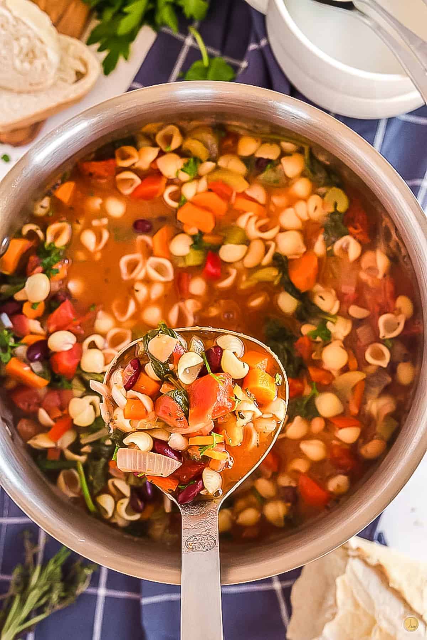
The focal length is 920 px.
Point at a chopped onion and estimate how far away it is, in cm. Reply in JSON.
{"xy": [146, 462], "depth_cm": 40.6}
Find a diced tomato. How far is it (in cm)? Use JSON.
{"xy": [209, 399], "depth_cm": 39.9}
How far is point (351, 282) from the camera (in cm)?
47.9
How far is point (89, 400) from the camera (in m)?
0.48
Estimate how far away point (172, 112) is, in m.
0.46
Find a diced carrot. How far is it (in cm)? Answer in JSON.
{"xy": [24, 374], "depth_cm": 48.4}
